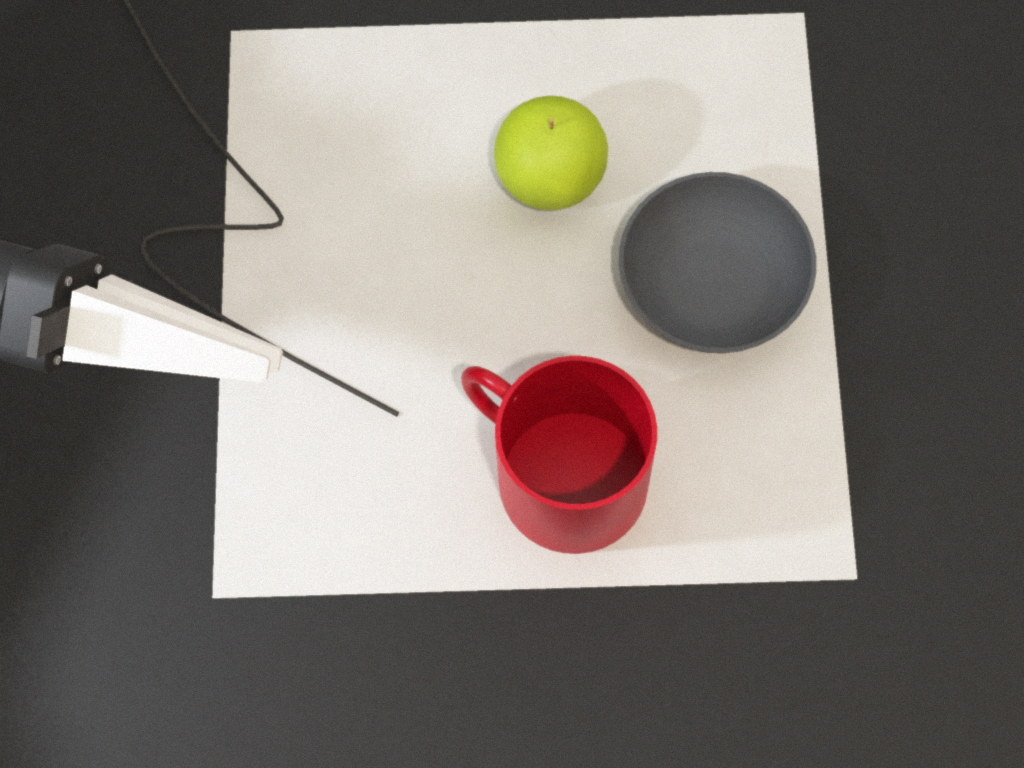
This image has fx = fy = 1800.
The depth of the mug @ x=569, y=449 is 42.9 inches.
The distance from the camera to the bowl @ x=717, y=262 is 44.5 inches.
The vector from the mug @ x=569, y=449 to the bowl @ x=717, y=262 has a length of 6.1 inches.
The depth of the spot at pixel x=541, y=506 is 39.1 inches.
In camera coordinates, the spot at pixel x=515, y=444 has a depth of 43.0 inches.
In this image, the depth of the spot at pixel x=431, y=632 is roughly 41.6 inches.
